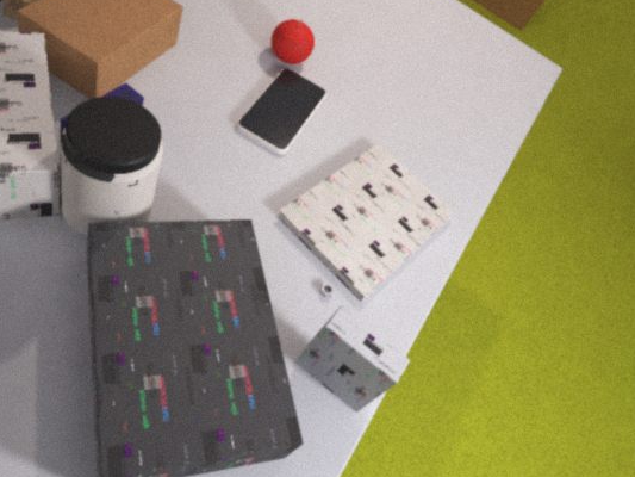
(1) Say which is nearer to the lens: the box at (352,360) or the surface at (589,321).
Solution: The box at (352,360) is the nearer one.
(2) In terms of distance from the camera, by what margin does the surface at (492,432) exceed the surface at (86,468)? Roughly is fine.
Solution: By about 88 cm.
(3) Between the phone at (281,111) and the surface at (100,138), which is at greater depth?
Solution: the phone at (281,111)
